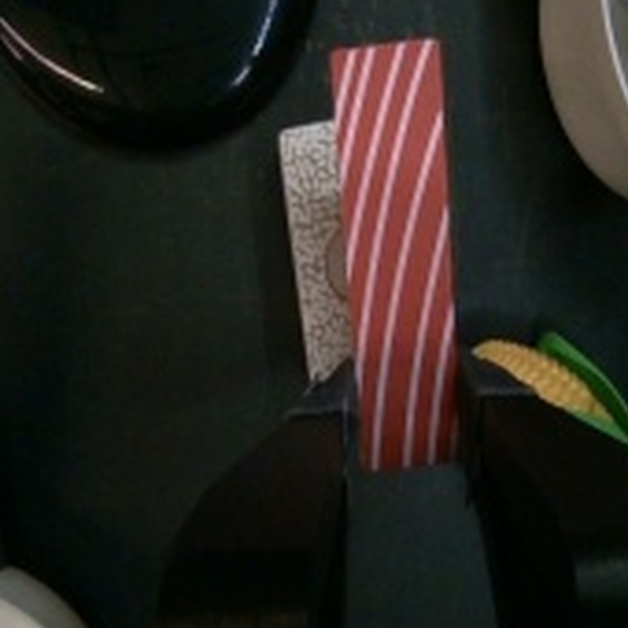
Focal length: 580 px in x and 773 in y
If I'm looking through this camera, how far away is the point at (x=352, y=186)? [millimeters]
130
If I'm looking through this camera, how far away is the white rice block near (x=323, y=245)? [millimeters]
180
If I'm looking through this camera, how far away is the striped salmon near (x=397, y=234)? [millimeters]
129
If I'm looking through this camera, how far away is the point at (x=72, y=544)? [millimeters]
196
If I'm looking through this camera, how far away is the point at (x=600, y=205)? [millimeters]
196
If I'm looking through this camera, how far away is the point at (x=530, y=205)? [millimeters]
194
